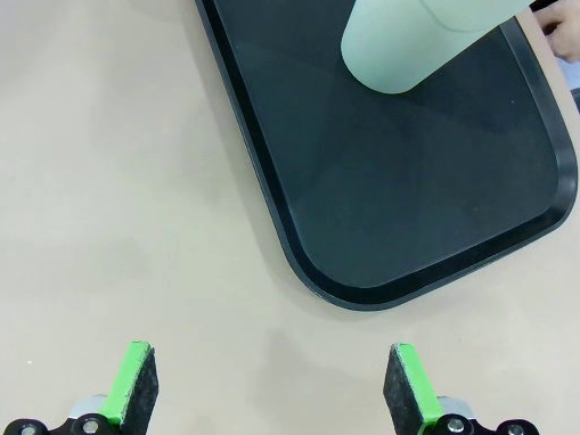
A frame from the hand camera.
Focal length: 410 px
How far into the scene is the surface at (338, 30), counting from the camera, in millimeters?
290
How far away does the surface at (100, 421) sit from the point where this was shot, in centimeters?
8.4
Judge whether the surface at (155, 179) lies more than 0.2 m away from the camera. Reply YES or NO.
YES
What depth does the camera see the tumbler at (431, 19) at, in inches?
7.1
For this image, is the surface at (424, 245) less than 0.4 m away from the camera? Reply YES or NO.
YES
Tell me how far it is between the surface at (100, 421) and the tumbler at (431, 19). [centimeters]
20.9
